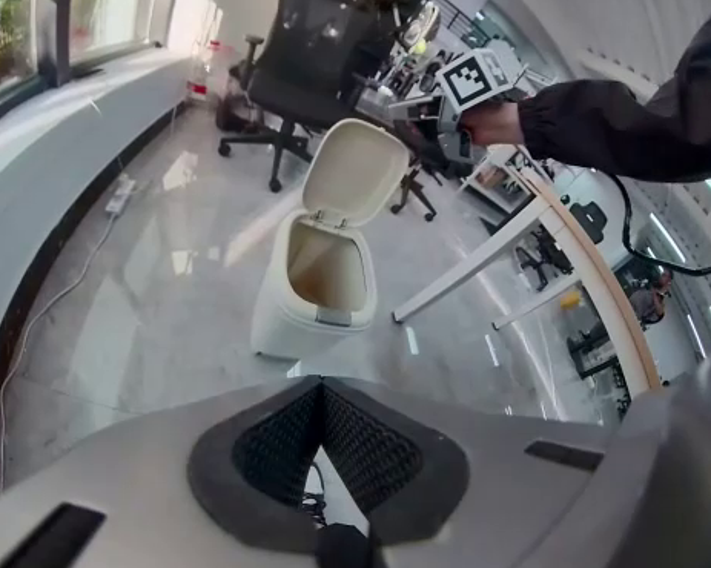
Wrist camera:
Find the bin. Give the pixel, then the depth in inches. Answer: 312,287, 28.8 inches
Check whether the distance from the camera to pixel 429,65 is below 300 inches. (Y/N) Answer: Y
